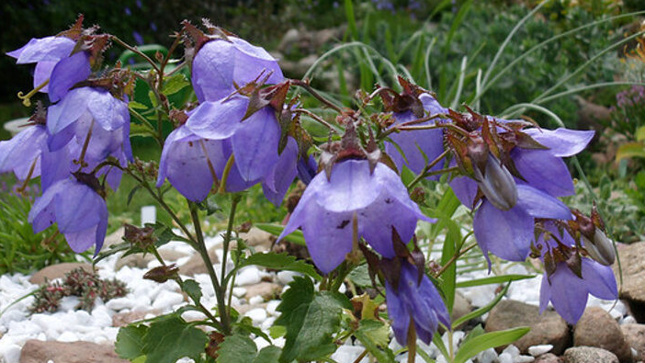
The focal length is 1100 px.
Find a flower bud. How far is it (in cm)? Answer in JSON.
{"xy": [497, 184], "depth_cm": 38.0}
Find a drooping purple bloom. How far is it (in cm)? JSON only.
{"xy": [348, 205], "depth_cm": 36.0}
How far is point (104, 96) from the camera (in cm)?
40.5
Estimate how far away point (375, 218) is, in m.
0.372
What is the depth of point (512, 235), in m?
0.392
